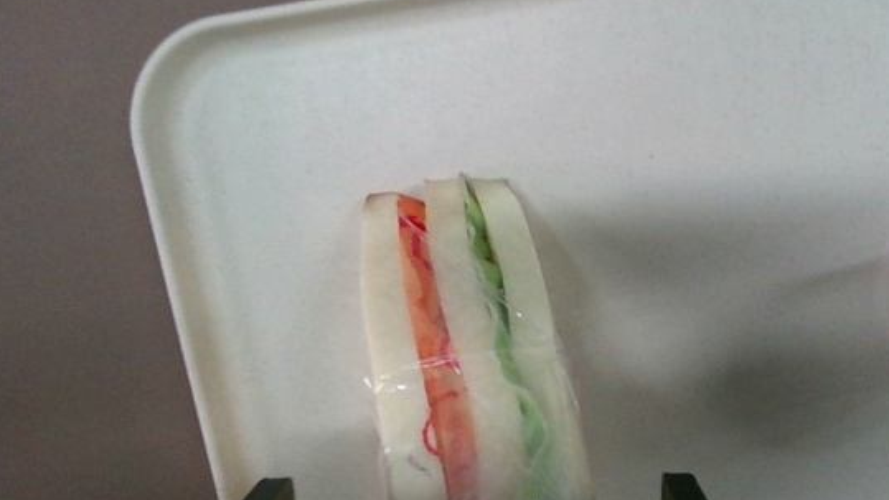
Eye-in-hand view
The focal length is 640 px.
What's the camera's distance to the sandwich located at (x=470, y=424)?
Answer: ~15 centimeters.
